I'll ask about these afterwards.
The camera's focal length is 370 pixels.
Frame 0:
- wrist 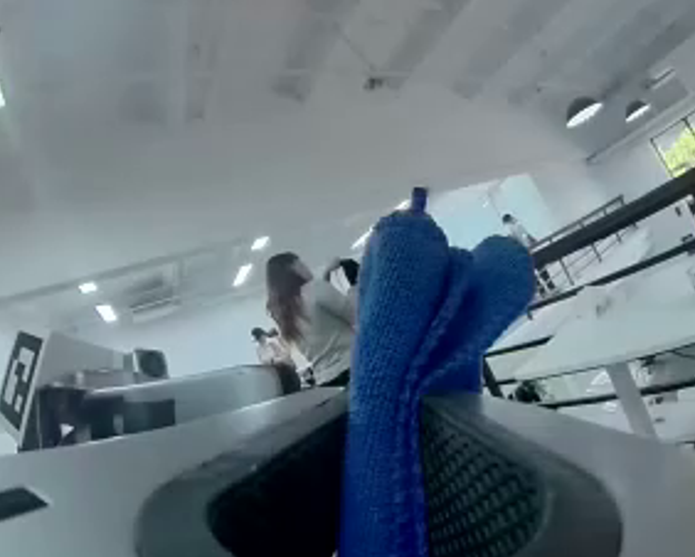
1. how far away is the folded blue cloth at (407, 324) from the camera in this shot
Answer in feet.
0.3
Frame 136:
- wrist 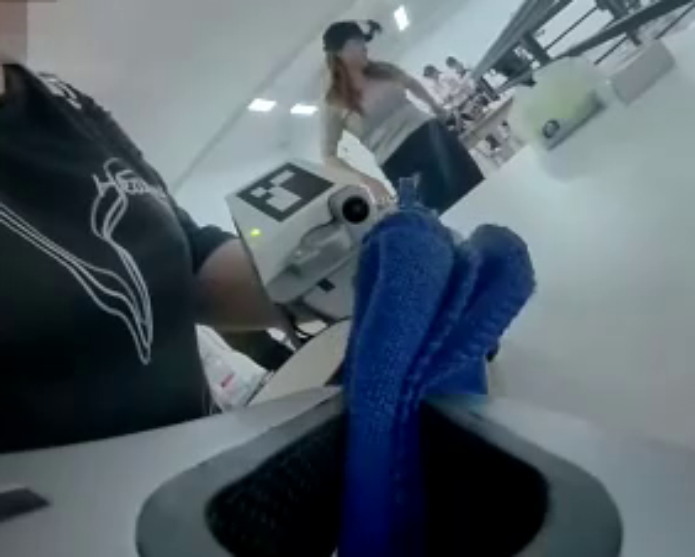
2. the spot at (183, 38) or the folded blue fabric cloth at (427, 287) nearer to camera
folded blue fabric cloth at (427, 287)
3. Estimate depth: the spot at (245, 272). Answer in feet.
1.4
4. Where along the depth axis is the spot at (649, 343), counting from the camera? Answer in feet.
0.4
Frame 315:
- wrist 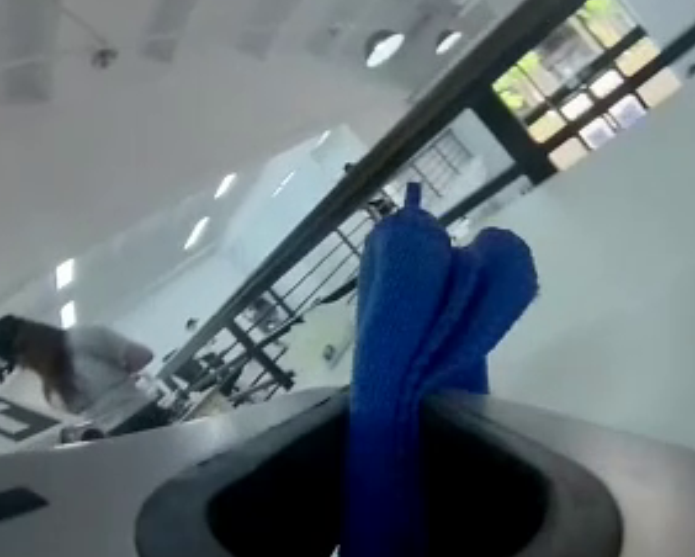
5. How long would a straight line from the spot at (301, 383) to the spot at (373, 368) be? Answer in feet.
1.9
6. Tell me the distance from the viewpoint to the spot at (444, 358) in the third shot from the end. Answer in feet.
0.3
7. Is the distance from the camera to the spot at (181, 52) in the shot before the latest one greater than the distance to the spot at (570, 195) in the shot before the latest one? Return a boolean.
true
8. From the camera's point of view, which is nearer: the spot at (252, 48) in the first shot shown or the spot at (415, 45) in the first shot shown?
spot at (252, 48) in the first shot shown
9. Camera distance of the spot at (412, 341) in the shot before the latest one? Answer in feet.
0.3
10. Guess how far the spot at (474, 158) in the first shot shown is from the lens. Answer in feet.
16.3
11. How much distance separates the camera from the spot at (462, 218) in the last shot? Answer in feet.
2.7
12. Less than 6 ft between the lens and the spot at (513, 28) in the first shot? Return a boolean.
false
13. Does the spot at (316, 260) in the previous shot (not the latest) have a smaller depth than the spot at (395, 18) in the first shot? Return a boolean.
true
